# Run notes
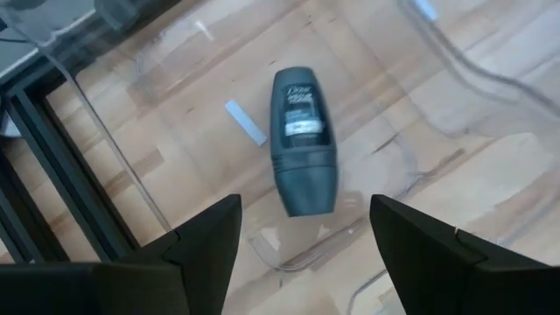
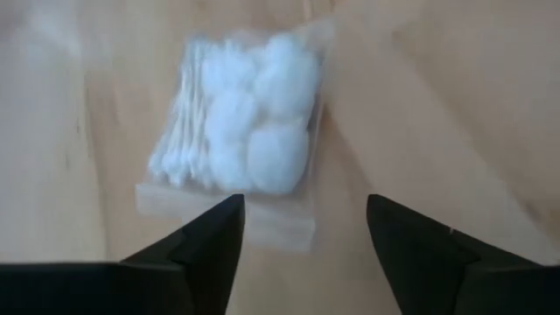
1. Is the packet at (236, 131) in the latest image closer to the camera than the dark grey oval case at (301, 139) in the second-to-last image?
Yes.
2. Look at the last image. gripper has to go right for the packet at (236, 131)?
No.
